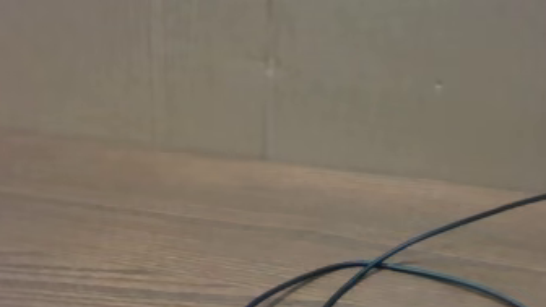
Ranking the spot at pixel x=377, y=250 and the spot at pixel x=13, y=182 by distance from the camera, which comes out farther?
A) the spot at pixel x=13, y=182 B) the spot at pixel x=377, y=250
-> A)
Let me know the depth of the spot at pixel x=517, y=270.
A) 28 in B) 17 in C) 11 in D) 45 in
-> B)
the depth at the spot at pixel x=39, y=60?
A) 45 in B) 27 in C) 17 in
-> B)
